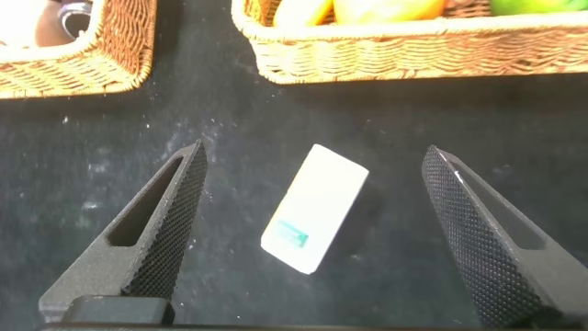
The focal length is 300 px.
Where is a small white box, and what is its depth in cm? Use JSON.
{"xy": [315, 205], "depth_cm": 20.0}
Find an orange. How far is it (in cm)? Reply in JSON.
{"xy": [399, 14], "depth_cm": 19.1}
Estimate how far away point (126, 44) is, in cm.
24.7
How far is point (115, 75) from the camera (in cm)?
25.4
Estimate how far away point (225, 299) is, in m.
0.233
